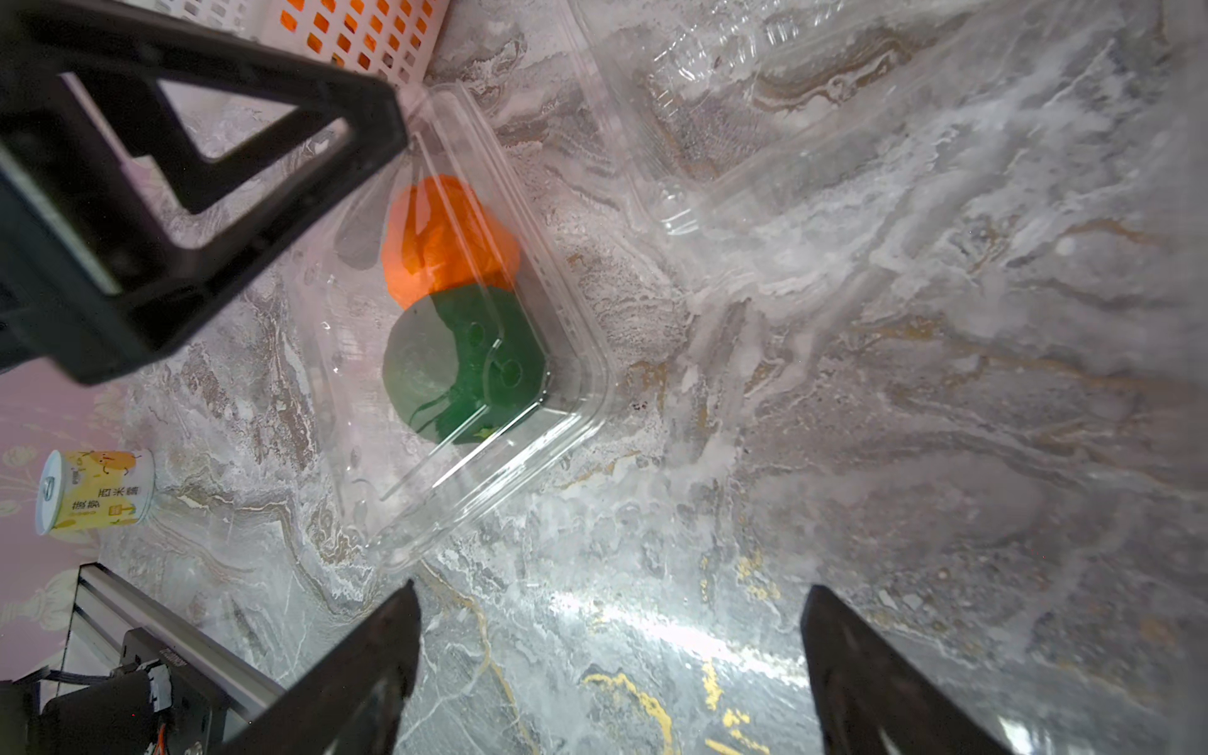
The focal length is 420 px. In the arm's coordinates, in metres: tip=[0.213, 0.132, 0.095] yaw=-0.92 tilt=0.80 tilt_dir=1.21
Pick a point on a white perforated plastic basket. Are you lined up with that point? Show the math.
White perforated plastic basket: at (375, 38)
Where the gripper would land if it went straight down: (710, 544)
Gap right in the image ≈ -0.175 m
Gap up in the image ≈ 0.262 m
Image right, in the arm's axes = (cos(yaw), sin(yaw)) = (cos(-0.92), sin(-0.92)) = (0.606, -0.796)
Image up, in the arm's axes = (-sin(yaw), cos(yaw)) = (0.796, 0.606)
Move = gap right · image right + gap up · image up = -0.175 · (0.606, -0.796) + 0.262 · (0.796, 0.606) = (0.103, 0.298) m
New position = tip + move = (0.213, 0.132) + (0.103, 0.298) = (0.316, 0.430) m
Distance to move = √(0.103² + 0.298²) = 0.315 m
Lined up (within 0.02 m)? 0.315 ≥ 0.02, so no
